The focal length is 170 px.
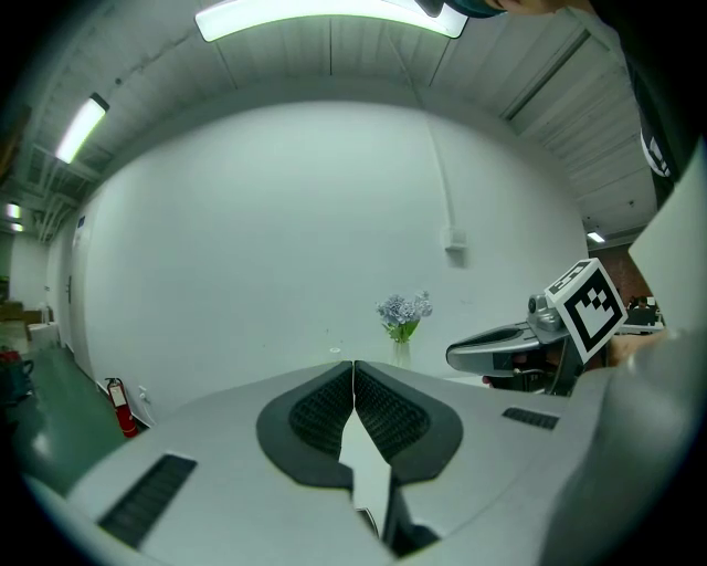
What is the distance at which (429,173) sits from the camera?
683 millimetres

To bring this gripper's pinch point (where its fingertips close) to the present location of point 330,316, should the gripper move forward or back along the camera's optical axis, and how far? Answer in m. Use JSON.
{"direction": "forward", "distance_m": 0.501}

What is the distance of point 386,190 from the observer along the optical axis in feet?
2.172

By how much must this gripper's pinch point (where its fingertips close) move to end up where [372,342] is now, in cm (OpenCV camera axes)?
(6.3, 18.3, 50.2)

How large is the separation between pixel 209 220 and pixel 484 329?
1371 millimetres

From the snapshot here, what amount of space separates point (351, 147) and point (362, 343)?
0.872m

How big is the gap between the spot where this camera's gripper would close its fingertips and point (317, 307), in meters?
0.523

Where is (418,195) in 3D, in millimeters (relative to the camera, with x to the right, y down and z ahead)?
(284, -377, 669)

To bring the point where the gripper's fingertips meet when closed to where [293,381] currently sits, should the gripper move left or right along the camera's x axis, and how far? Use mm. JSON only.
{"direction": "left", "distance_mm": 38}

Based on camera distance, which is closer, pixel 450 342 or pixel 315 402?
pixel 315 402

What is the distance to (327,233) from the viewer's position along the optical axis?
0.634 meters

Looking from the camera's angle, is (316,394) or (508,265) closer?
(316,394)

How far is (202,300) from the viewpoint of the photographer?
0.584m

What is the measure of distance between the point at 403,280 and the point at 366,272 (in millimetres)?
151

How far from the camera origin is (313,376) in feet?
0.273

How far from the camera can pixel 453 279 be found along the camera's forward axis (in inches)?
25.55

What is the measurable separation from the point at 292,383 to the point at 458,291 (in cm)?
74.8

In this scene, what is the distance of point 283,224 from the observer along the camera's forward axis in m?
0.628

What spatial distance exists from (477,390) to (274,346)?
0.676 meters

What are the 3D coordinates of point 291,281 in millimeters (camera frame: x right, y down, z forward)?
(-239, 5, 613)

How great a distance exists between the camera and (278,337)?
1.946 ft

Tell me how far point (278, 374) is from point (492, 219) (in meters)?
1.220

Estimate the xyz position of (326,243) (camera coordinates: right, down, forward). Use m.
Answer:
(-0.106, -0.140, 0.631)

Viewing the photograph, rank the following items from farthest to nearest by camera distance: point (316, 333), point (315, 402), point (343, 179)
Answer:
point (343, 179) → point (316, 333) → point (315, 402)

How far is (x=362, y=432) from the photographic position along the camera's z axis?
347 millimetres

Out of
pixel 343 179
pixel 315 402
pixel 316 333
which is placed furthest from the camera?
pixel 343 179
